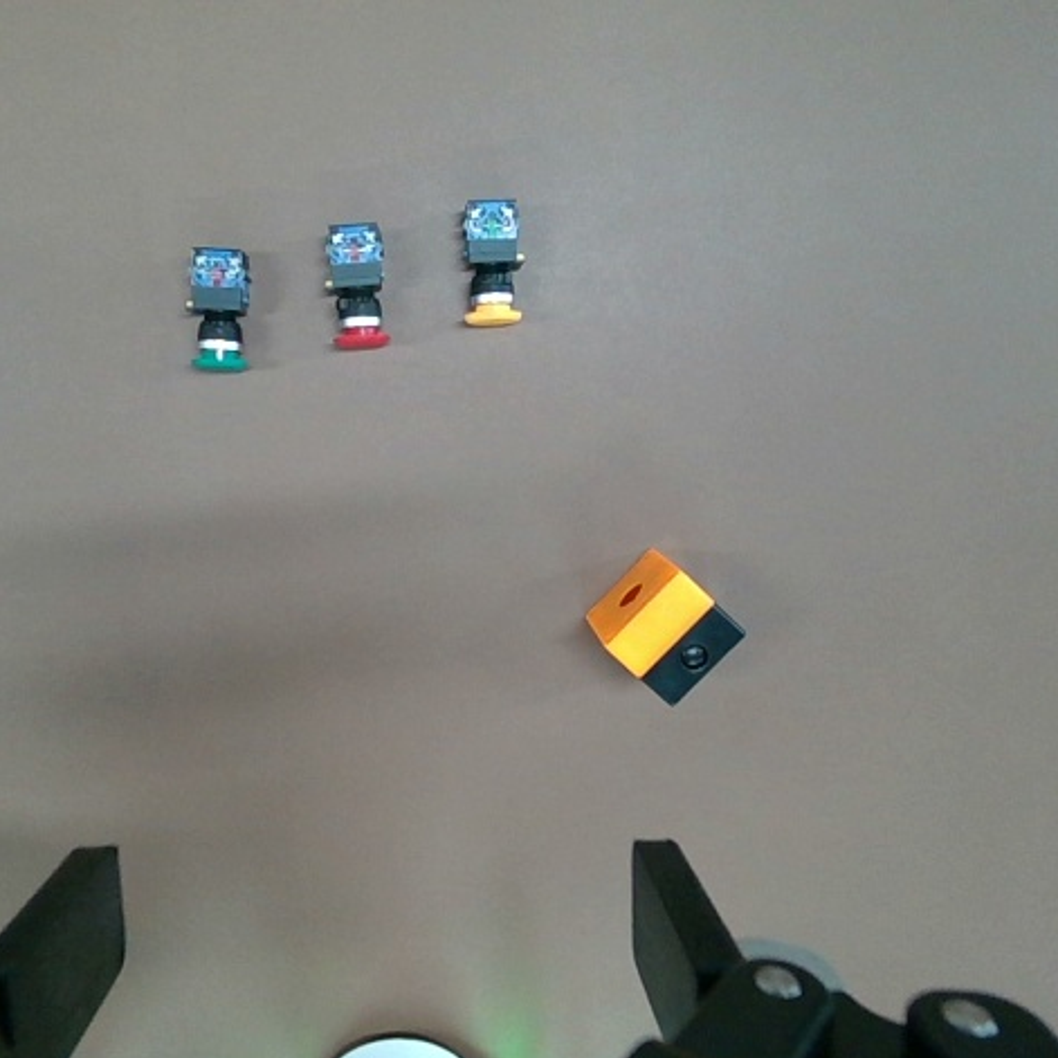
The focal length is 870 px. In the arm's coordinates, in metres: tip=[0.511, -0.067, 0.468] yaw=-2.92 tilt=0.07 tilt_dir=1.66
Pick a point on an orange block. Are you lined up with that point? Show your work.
Orange block: pixel (657, 600)
Where the gripper would land: (419, 501)
Gap right in the image ≈ 0.156 m
Gap up in the image ≈ -0.057 m
Image right, in the arm's axes = (cos(yaw), sin(yaw)) = (cos(-2.92), sin(-2.92)) = (-0.976, -0.220)
Image up, in the arm's axes = (-sin(yaw), cos(yaw)) = (0.220, -0.976)
Move = gap right × image right + gap up × image up = 0.156 × (-0.976, -0.220) + (-0.057) × (0.220, -0.976) = (-0.165, 0.021) m
Goal = tip + move = (0.511, -0.067) + (-0.165, 0.021) = (0.346, -0.046) m
Length of the move = √((-0.165)² + 0.021²) = 0.166 m
Lined up (within 0.02 m)? 0.166 ≥ 0.02, so no
